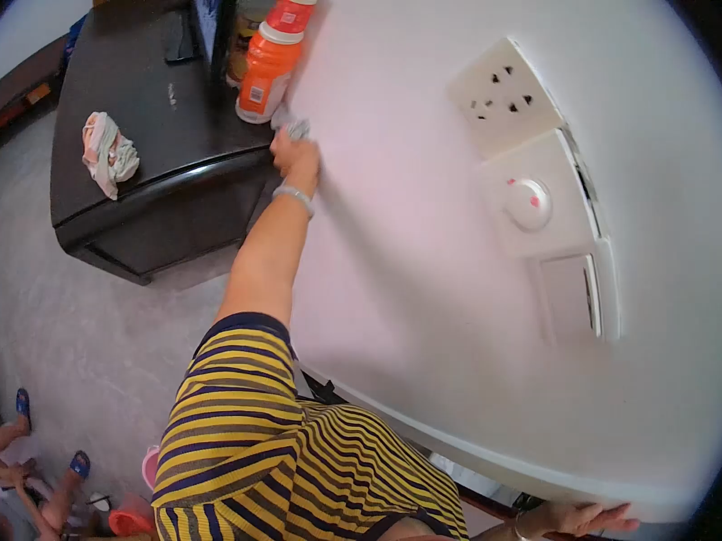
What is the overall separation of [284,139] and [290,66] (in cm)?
14.0

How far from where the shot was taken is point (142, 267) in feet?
2.087

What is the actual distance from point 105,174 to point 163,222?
0.270 m

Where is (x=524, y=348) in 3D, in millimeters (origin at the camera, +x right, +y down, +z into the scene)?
(170, 79, 244)

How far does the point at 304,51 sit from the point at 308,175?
0.735ft

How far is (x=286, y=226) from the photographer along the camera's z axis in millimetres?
333

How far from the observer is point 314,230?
0.561 meters

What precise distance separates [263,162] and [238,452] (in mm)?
537

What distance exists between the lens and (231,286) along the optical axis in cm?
27.2

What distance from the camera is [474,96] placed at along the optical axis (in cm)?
18.9

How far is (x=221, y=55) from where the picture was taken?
0.385m

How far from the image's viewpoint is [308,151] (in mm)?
426

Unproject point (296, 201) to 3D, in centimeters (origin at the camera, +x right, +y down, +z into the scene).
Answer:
(-8.9, -9.6, 37.4)

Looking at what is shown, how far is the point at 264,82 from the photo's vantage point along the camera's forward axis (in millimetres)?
374

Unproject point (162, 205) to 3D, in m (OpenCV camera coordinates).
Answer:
(-0.438, -0.147, 0.494)

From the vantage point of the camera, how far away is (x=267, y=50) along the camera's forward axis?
1.025 ft

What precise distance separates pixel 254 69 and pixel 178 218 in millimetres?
408
